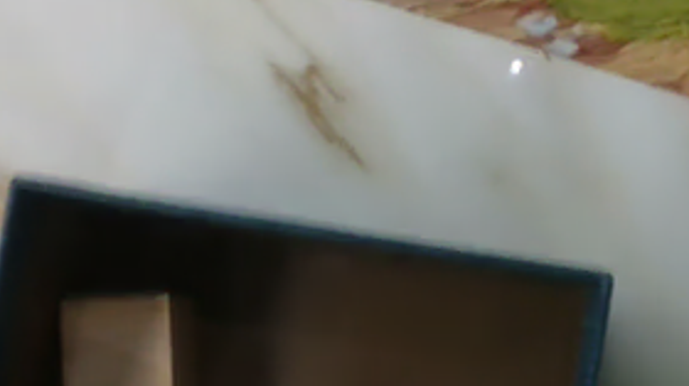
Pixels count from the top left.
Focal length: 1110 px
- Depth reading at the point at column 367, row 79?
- 34 cm
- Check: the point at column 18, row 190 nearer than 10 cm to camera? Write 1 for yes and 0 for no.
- 0
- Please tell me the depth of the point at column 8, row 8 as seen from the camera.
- 35 cm
